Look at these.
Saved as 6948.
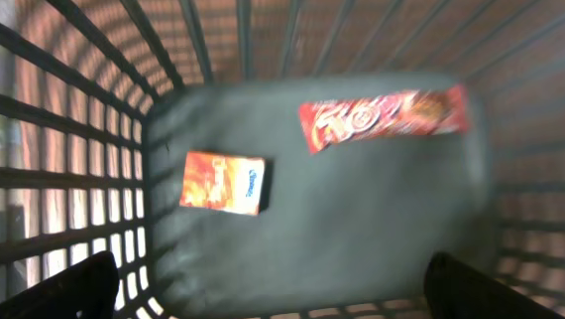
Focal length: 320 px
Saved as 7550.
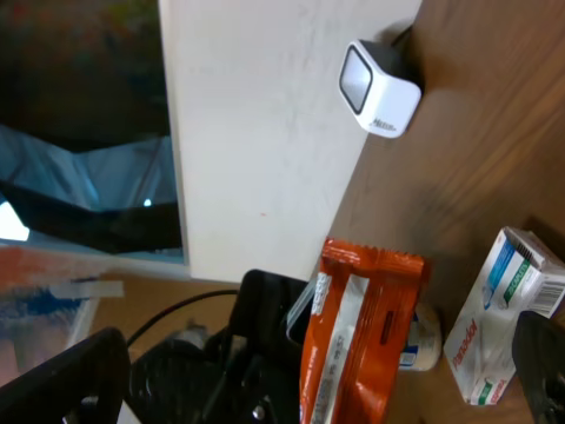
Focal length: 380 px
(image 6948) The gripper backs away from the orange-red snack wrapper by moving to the left.
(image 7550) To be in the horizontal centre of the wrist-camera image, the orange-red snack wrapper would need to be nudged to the left.
